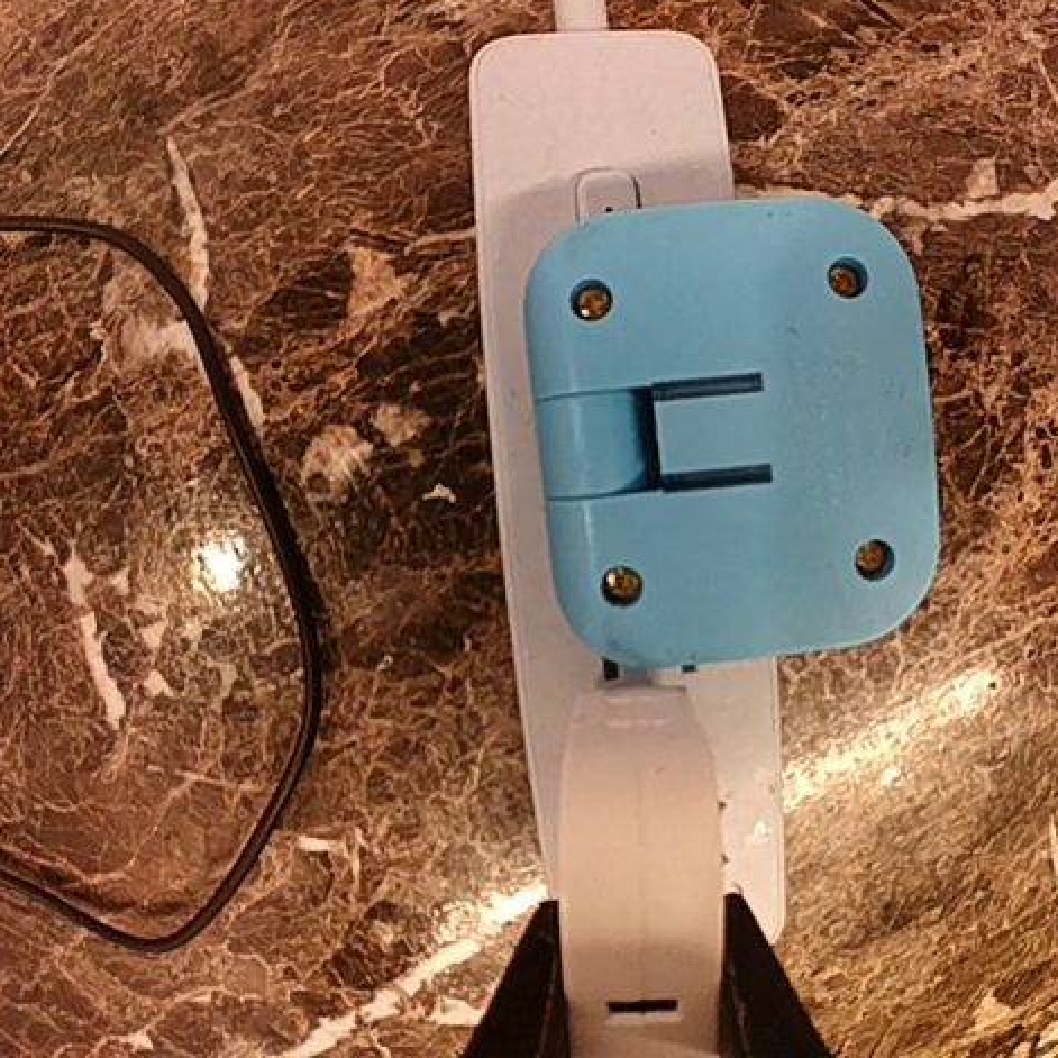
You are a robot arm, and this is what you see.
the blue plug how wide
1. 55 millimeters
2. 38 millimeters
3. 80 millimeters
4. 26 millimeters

1.

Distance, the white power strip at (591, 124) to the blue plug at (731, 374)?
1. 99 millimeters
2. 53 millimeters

2.

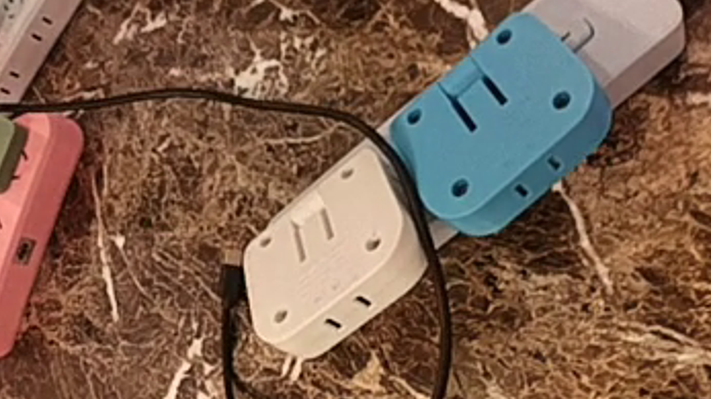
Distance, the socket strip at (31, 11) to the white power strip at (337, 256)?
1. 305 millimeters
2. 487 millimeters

1.

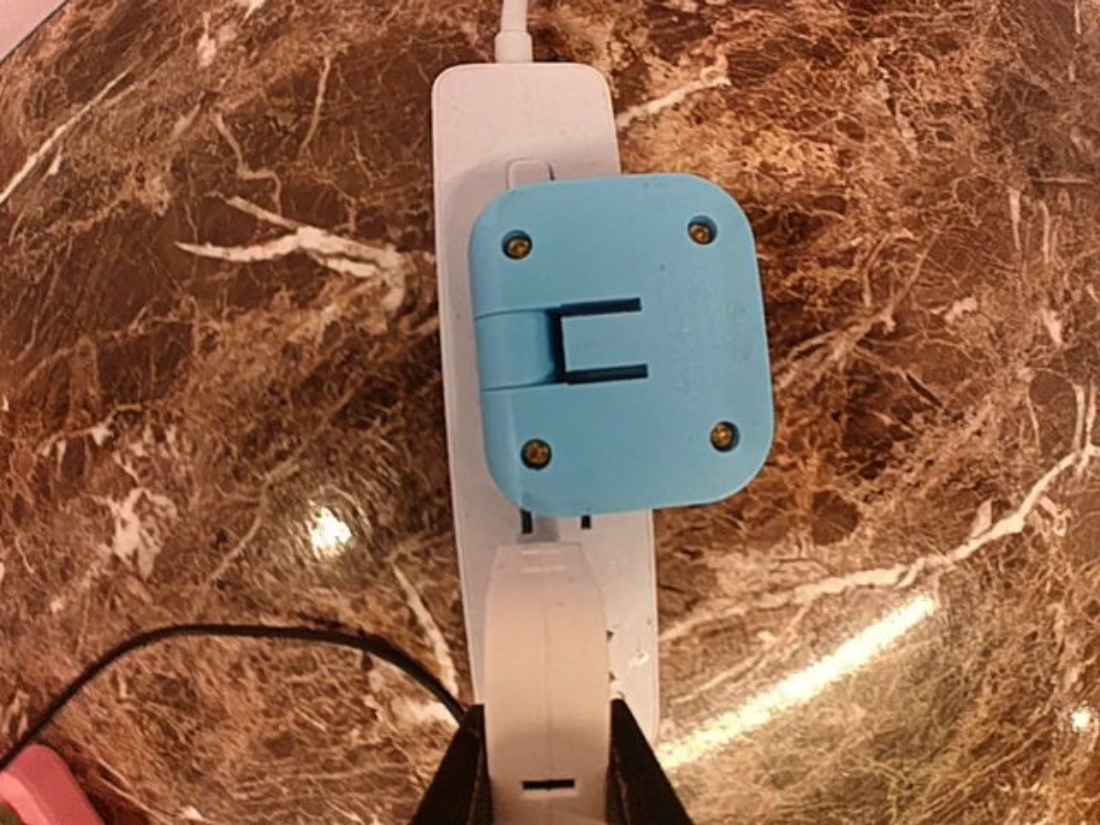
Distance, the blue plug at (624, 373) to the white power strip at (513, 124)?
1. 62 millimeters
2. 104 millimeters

1.

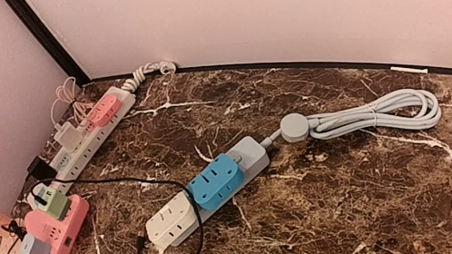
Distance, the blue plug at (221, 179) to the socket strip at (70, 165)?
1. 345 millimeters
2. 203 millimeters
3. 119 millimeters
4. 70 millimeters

1.

